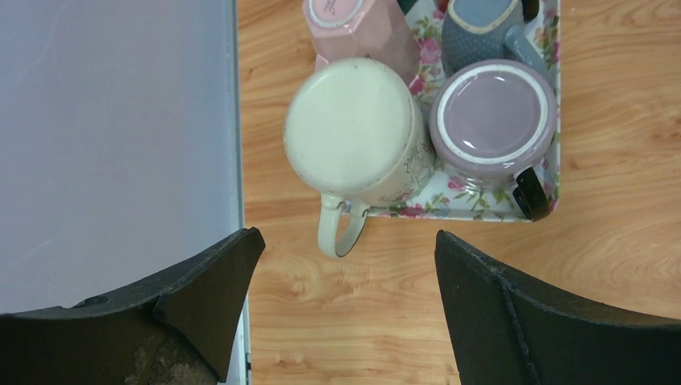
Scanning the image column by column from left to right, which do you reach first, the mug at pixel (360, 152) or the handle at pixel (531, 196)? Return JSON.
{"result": "the mug"}
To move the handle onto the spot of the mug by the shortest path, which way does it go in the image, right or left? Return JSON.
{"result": "left"}
